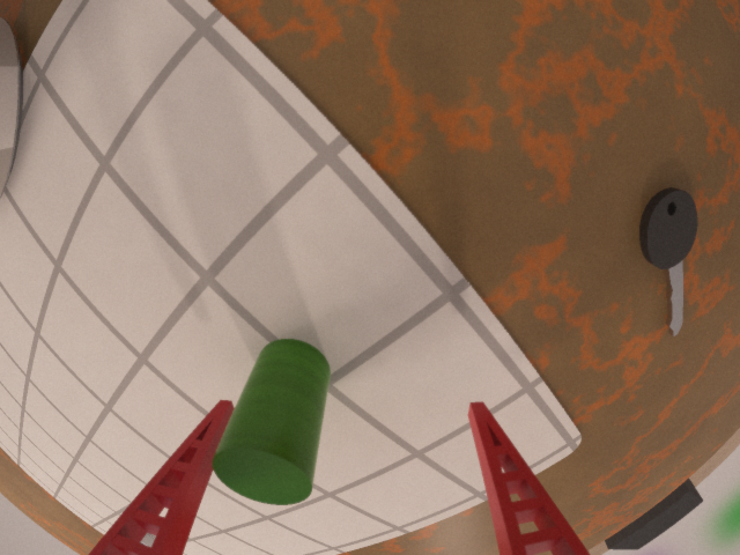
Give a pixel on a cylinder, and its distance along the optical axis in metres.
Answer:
(276, 426), 0.061 metres

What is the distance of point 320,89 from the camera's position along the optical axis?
0.065 meters

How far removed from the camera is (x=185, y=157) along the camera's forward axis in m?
0.070

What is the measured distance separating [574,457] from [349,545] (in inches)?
4.61

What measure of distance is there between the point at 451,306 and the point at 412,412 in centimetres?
3.7

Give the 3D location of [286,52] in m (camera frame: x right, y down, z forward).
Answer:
(-0.018, -0.048, 0.062)

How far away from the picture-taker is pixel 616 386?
0.320 ft

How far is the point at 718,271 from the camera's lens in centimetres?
7.9

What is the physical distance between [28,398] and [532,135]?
0.797ft

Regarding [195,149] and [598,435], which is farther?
[598,435]

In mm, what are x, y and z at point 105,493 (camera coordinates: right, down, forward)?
(-166, 134, 142)

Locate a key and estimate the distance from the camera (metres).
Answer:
(670, 244), 0.073 metres

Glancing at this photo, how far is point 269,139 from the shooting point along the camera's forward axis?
69mm

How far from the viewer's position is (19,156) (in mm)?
66

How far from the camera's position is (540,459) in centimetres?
11.1

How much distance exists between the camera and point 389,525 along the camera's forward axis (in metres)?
0.130

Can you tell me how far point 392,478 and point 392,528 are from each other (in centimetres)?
4.7

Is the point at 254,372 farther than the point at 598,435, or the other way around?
the point at 598,435
